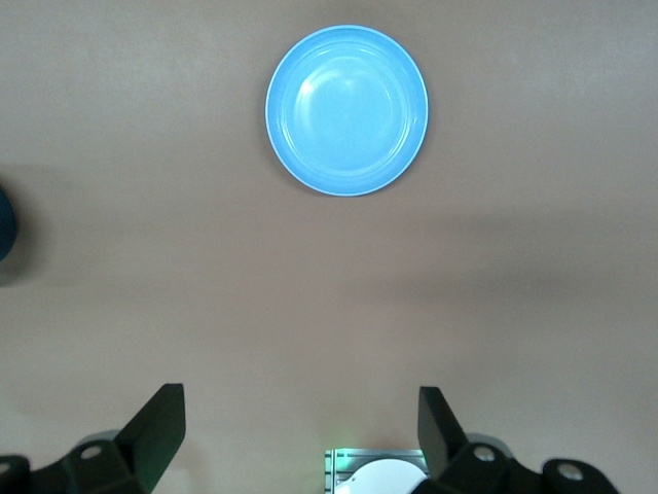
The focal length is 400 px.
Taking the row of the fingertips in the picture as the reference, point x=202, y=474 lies below it.
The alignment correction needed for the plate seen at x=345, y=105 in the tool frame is 3.2 cm to the right and 19.9 cm up.
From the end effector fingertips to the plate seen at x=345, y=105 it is 41.5 cm.
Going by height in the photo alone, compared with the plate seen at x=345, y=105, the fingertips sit lower.
